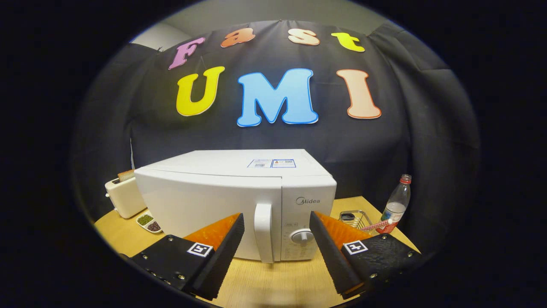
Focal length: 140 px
1. Check which of pixel column 342, row 167 and pixel column 186, row 162 is farther from the camera.
Pixel column 342, row 167
2. Check which of pixel column 259, row 228 and pixel column 361, row 192 is farther from the camera.
Pixel column 361, row 192
3. Check which of pixel column 240, row 253 and pixel column 378, row 180 is farther from the camera.
Pixel column 378, row 180
4. Compute the norm of the vector from pixel column 361, row 192 to pixel column 259, row 228. In cm, please. Spell it out.
Fifty-five centimetres
5. Quick one: depth of pixel column 311, row 199 in cm? Spell it out.
Seventeen centimetres
